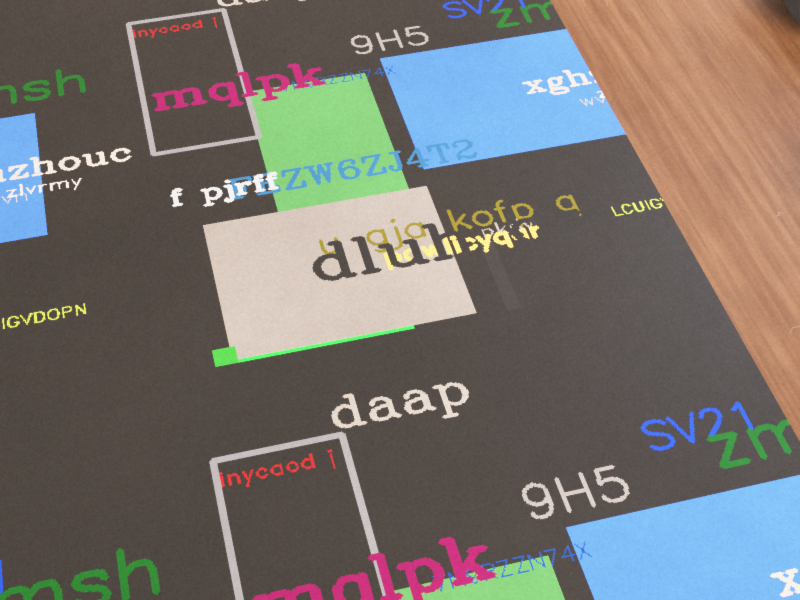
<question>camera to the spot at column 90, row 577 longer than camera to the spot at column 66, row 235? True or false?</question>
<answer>False</answer>
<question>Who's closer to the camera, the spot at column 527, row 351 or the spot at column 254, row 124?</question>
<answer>spot at column 527, row 351</answer>
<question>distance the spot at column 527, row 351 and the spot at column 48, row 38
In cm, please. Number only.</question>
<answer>15.5</answer>
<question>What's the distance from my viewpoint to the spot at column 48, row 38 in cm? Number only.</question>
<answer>33.2</answer>
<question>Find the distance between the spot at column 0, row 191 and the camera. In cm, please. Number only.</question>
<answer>29.4</answer>
